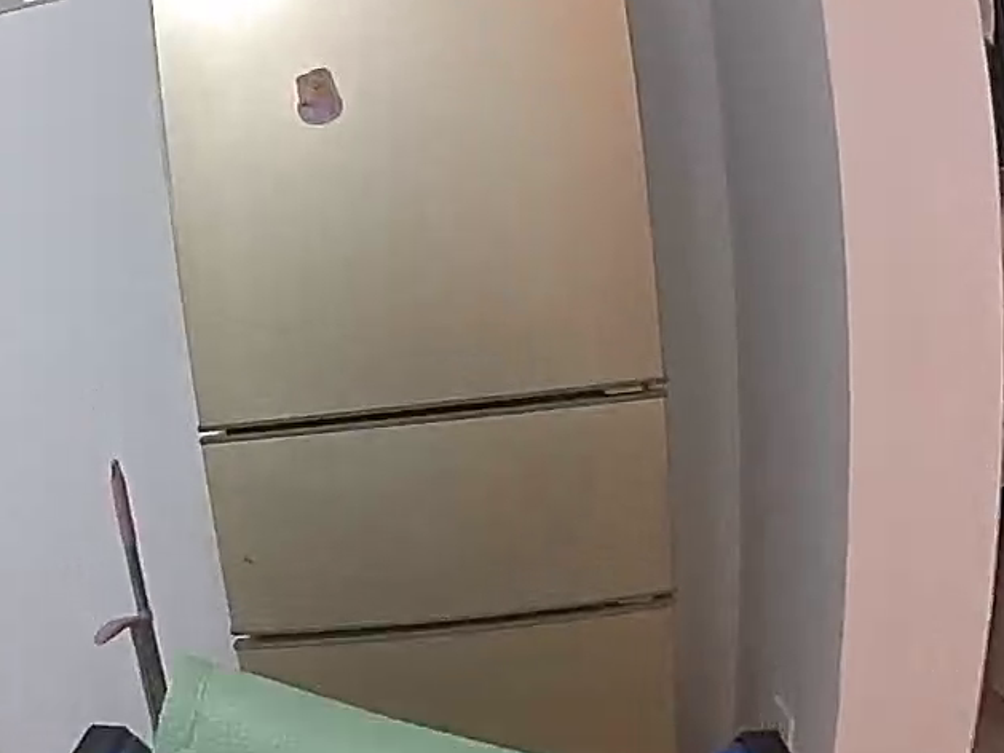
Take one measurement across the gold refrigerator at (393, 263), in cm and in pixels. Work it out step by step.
Actual size ≈ 51.9 cm
Edge pixels: (181, 284), (650, 239)
Size in the image = √((650 - 181)² + (284 - 239)²) = 471 px
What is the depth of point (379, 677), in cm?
115.0
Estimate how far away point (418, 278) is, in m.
1.047
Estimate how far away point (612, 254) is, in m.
1.041
